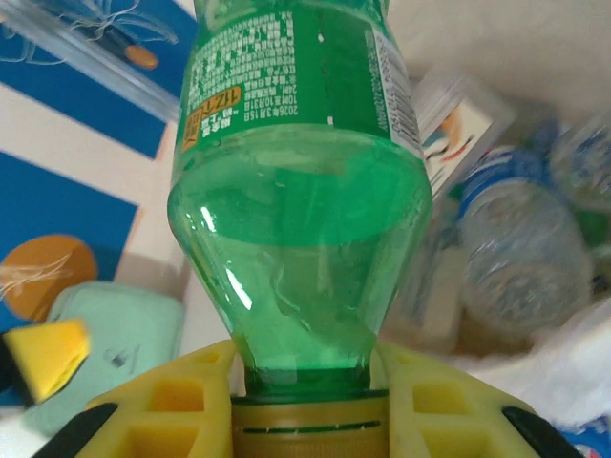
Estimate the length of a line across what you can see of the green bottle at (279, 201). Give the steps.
Real span ≈ 5.2 cm
Endpoints: (168, 201), (431, 201)
Span in pixels = 431 − 168 = 263 px
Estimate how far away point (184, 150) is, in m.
0.07
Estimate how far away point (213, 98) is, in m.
0.07
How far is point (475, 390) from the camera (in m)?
0.07
